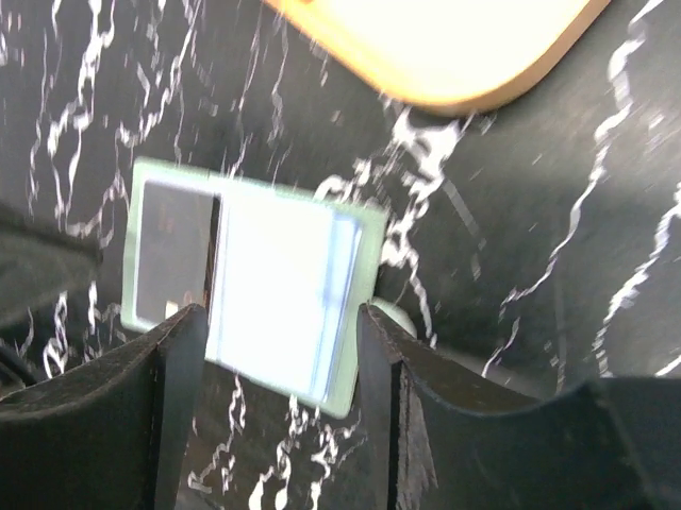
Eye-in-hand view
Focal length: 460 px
Of the spot at pixel (637, 254) and the spot at pixel (148, 269), the camera is farther from the spot at pixel (148, 269).
The distance from the camera to the spot at pixel (86, 421) comes out to 6.1 centimeters.
The spot at pixel (526, 61) and the spot at pixel (95, 468) differ in depth, and the closer of them is the spot at pixel (95, 468).
Of the spot at pixel (30, 403) and the spot at pixel (212, 281), nearest the camera position is the spot at pixel (30, 403).
